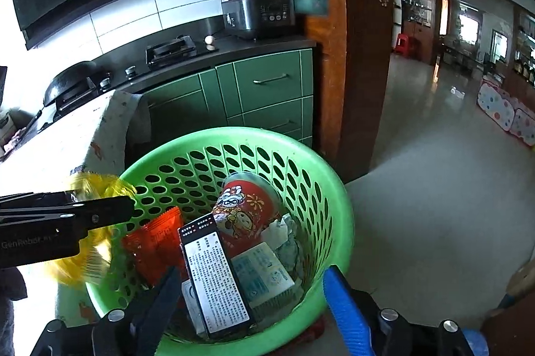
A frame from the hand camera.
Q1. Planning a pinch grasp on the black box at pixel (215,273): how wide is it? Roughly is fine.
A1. About 41 mm.

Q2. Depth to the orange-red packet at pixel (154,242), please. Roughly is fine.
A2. About 247 mm.

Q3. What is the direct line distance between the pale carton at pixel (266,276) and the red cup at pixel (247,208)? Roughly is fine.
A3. About 92 mm.

